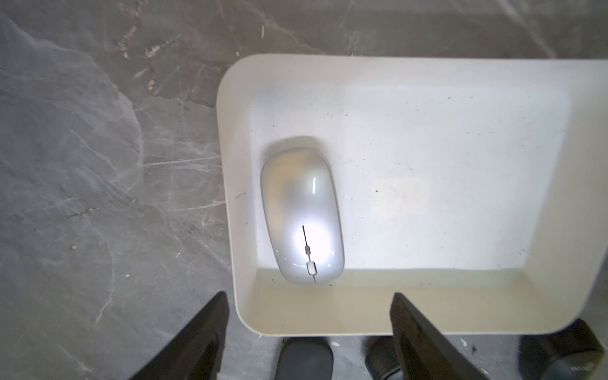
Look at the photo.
Width-wise, the silver mouse at (298,192) comes in at 5 cm.
As far as I can tell, the silver mouse at (298,192) is 16 cm from the camera.
The real-world length of the silver mouse at (298,192) comes to approximately 10 cm.
